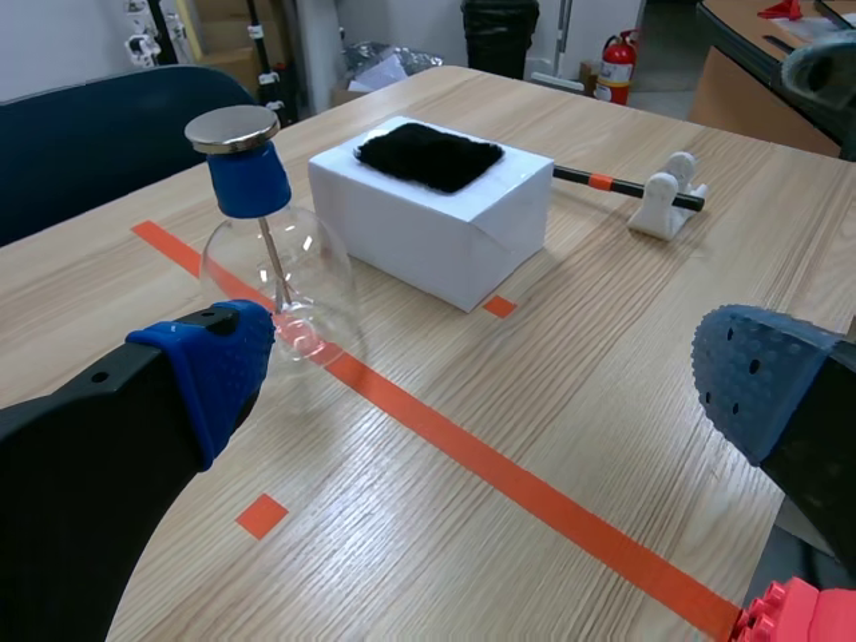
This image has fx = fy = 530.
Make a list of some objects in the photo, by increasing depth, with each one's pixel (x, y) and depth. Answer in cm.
- clear glass flask: [268, 250], 29.2 cm
- white box: [456, 248], 35.6 cm
- black fur patch: [428, 157], 38.7 cm
- white plastic stand: [656, 217], 43.8 cm
- black rod: [601, 182], 47.5 cm
- dark blue chair: [66, 153], 53.1 cm
- cardboard box: [242, 63], 205.2 cm
- black trash bin: [499, 32], 217.5 cm
- cardboard box: [340, 95], 218.5 cm
- red fire extinguisher: [619, 52], 228.0 cm
- cardboard box: [589, 70], 239.9 cm

